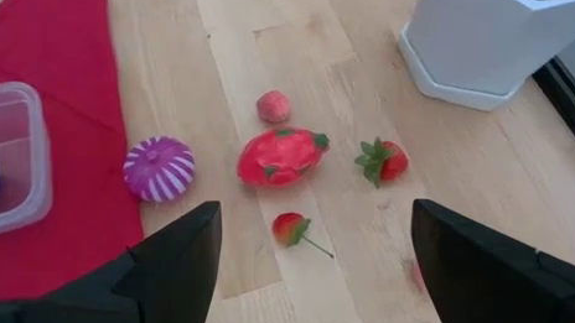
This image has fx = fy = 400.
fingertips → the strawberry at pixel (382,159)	0.233 meters
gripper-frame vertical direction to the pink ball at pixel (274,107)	down
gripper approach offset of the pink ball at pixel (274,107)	0.252 meters
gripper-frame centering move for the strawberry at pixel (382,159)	right 0.075 meters and down 0.068 meters
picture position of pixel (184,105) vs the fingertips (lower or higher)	higher
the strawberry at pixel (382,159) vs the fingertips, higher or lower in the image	higher
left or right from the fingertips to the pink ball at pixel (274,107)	left
